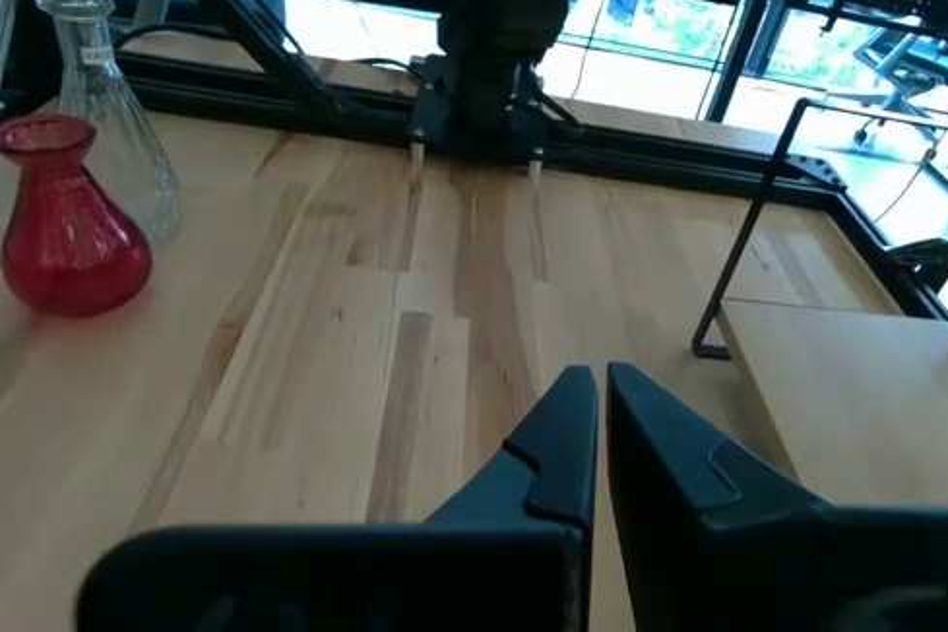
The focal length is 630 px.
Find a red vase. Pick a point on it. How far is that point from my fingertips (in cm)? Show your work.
Where the fingertips would meet: pixel (601, 391), depth ≈ 10.9 cm
Red vase: pixel (76, 254), depth ≈ 33.0 cm
Ahead = object depth − fingertip depth = 33.0 − 10.9 = 22.1 cm
Right of the fingertips ≈ -25.6 cm
Down from the fingertips ≈ -3.4 cm
Straight-line distance = √(ahead² + right² + down²) = √(22.1² + (-25.6)² + (-3.4)²) = 34.0 cm
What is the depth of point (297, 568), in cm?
3.5
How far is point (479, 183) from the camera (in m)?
0.555
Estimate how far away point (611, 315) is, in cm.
44.9
